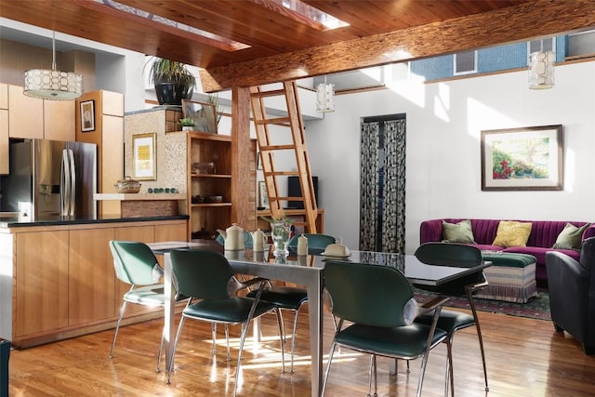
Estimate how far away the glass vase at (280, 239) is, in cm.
374.0
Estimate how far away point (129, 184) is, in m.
5.31
